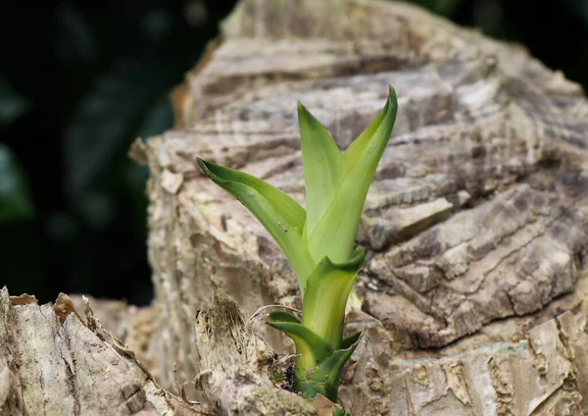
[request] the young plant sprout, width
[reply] 5.8 cm.
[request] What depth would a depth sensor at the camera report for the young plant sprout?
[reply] 37.8 cm.
